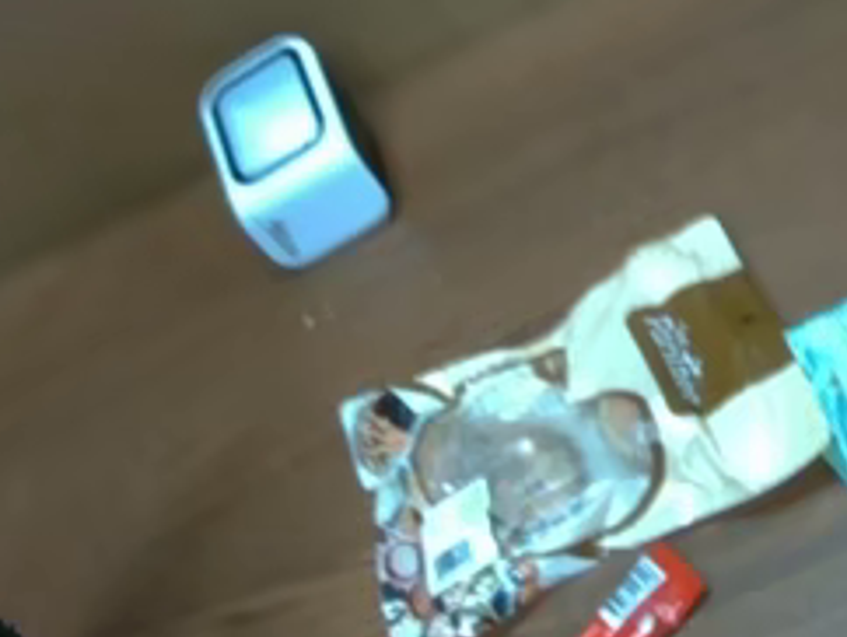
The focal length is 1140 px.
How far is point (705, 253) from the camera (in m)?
0.575
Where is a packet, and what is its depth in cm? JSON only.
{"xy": [575, 442], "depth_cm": 54.6}
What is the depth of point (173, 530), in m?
0.670
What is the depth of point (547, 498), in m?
0.526
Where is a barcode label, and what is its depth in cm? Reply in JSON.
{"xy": [645, 579], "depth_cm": 50.0}
